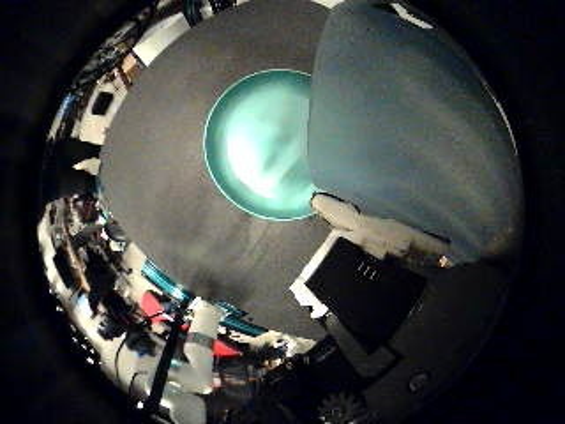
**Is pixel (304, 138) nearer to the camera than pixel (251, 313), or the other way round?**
pixel (304, 138)

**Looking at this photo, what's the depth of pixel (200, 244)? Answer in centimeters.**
23.9

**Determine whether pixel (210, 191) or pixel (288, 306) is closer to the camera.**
pixel (210, 191)

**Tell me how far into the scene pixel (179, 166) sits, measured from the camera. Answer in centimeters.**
20.4

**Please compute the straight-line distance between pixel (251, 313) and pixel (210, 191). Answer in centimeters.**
31.5

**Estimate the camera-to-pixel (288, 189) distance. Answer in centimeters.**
22.0

